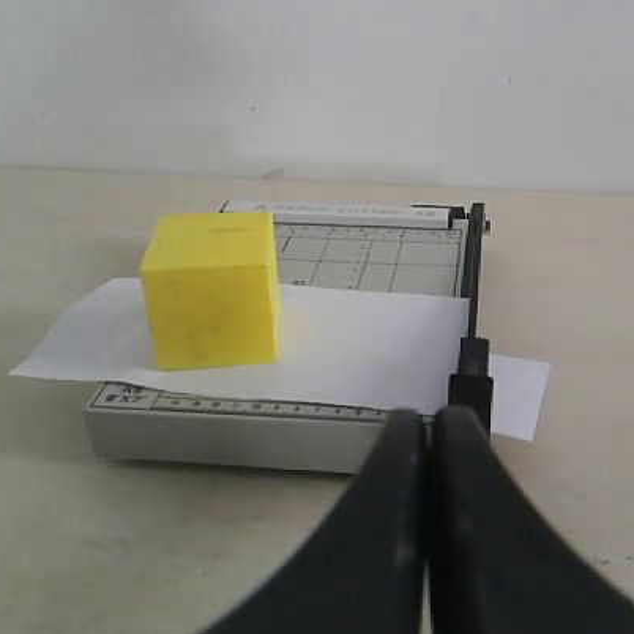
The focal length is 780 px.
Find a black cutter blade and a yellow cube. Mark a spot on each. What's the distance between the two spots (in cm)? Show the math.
Black cutter blade: pixel (470, 279), depth ≈ 46.6 cm
Yellow cube: pixel (213, 290), depth ≈ 38.3 cm
Difference across the image ≈ 13.1 cm
Depth difference = 46.6 - 38.3 = 8.3 cm
Straight-line distance = sqrt(difference across the image^2 + depth difference^2) = sqrt(13.1^2 + 8.3^2) = 15.5 cm
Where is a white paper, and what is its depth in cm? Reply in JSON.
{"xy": [358, 344], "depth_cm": 42.0}
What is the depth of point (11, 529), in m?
0.364
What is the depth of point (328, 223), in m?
0.548
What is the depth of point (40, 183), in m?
0.709
